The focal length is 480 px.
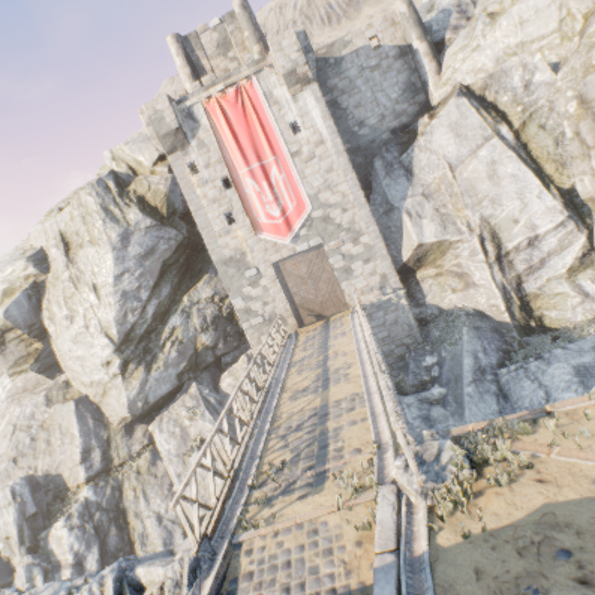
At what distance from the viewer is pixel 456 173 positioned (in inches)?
990

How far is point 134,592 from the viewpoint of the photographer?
888 centimetres

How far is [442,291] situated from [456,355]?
369cm

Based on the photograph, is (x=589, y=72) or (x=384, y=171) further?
(x=384, y=171)

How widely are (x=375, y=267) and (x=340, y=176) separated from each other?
524 cm

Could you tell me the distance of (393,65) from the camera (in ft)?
89.7

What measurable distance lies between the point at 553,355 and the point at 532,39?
15.0m

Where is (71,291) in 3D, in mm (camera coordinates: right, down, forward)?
(-14161, -433, 28844)

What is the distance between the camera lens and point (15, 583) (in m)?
24.2

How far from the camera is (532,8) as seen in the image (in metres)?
22.8

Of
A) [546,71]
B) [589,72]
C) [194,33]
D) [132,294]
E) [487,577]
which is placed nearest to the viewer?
[487,577]

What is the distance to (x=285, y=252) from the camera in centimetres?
2642

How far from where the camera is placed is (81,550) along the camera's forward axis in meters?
24.8

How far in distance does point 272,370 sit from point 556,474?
43.9ft

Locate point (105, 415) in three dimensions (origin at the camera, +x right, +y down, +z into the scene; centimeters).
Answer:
(-1200, 728, 2926)

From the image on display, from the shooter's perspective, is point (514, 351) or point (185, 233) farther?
point (185, 233)

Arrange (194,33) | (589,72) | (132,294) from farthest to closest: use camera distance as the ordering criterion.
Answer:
(194,33), (132,294), (589,72)

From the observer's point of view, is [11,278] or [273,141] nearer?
[273,141]

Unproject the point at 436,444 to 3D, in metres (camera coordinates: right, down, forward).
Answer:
(2.53, 2.68, 9.20)

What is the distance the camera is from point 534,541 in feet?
21.8

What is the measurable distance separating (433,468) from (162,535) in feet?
70.6

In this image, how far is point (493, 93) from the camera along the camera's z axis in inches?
978

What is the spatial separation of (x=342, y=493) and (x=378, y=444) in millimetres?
1432
